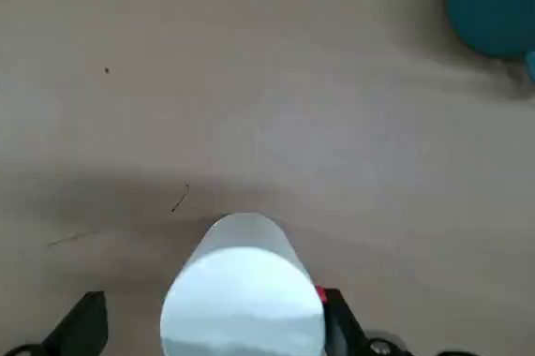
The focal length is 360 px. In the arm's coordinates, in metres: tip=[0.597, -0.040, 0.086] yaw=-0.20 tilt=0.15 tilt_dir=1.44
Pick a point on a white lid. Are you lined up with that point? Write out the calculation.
White lid: pixel (243, 309)
Where the gripper would land: (216, 292)
Gap right in the image ~ 0.011 m
Gap up in the image ~ 0.005 m, after correcting for the viewing angle (in raw pixels, the point is below the landing spot)
Image right, in the arm's axes = (cos(yaw), sin(yaw)) = (cos(-0.20), sin(-0.20)) = (0.980, -0.199)
Image up, in the arm's axes = (-sin(yaw), cos(yaw)) = (0.199, 0.980)
Move = gap right * image right + gap up * image up = 0.011 * (0.980, -0.199) + 0.005 * (0.199, 0.980) = (0.012, 0.003) m
New position = tip + move = (0.597, -0.040) + (0.012, 0.003) = (0.609, -0.037) m
Length of the move = sqrt(0.012**2 + 0.003**2) = 0.012 m
Lined up (within 0.02 m)? 0.012 < 0.02, so yes
